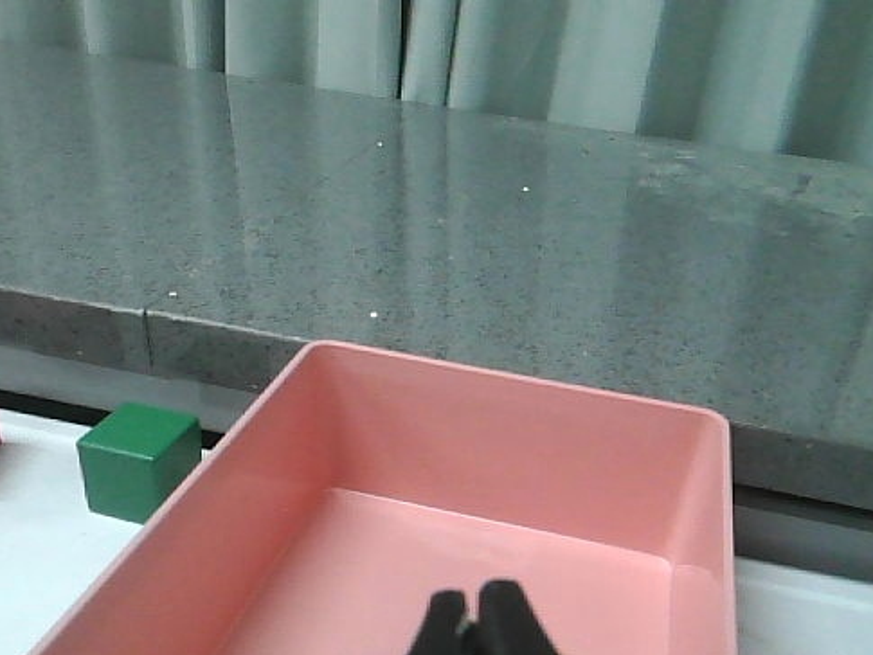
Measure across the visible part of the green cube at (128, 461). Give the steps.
Actual span ≈ 7.2 cm
Opposite edges: (88, 506), (174, 412)
Span in the image = √((174 − 88)² + (506 − 412)²) = 127 px
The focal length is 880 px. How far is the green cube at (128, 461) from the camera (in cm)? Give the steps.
Depth = focal length × actual span ÷ span in the image = 880 × 7.2 ÷ 127 = 49.9 cm
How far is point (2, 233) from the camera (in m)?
0.617
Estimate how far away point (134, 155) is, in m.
0.797
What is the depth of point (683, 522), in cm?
50.0
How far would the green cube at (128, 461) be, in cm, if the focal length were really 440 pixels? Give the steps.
Depth = focal length × actual span ÷ span in the image = 440 × 7.2 ÷ 127 = 24.9 cm
